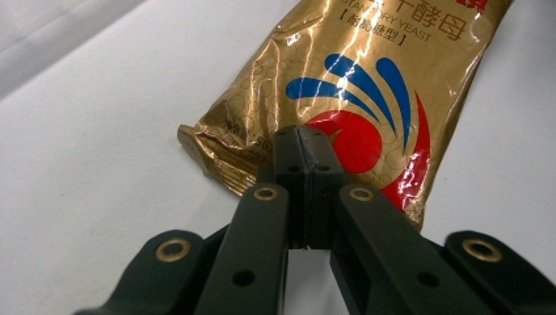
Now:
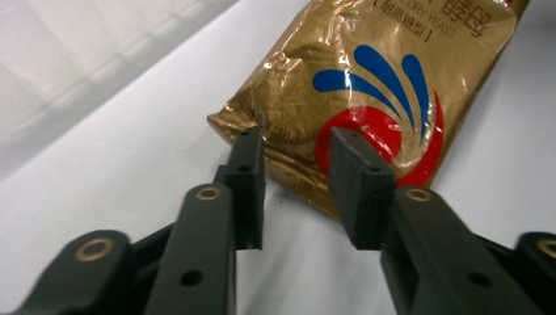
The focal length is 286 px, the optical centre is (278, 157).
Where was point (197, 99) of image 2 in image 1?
[161, 68]
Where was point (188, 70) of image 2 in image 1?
[151, 34]
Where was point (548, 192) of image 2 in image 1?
[543, 177]
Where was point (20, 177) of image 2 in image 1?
out of view
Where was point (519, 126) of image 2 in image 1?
[514, 107]
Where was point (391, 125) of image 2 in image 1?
moved
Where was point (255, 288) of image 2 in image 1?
hidden
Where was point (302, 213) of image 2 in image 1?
hidden
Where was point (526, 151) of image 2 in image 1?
[521, 134]
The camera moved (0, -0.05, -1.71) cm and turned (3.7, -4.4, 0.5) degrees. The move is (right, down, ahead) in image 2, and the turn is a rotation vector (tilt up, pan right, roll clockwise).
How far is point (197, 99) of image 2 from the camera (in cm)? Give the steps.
Match in image 1: (161, 68)
Lens distortion: small
Corrected for the turn = (161, 68) rotated by (-3.7, 4.4, -0.5) degrees = (187, 91)
Disparity in x = 187 - 197 = -10 px
Pixels from centre = 187 - 278 = -91 px
Depth = (focal length * move right - pixels from centre * move ahead) / disparity = (286 * 0 - (-91) * (-1.71)) / (-10) = (0 - 155.61) / (-10) = -155.61 / (-10) = 15.6 cm
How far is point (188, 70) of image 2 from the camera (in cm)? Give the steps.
Match in image 1: (151, 34)
Lens distortion: small
Corrected for the turn = (151, 34) rotated by (-3.7, 4.4, -0.5) degrees = (178, 60)
Disparity in x = 178 - 188 = -10 px
Pixels from centre = 178 - 278 = -100 px
Depth = (focal length * move right - pixels from centre * move ahead) / disparity = (286 * 0 - (-100) * (-1.71)) / (-10) = (0 - 171) / (-10) = -171 / (-10) = 17.1 cm
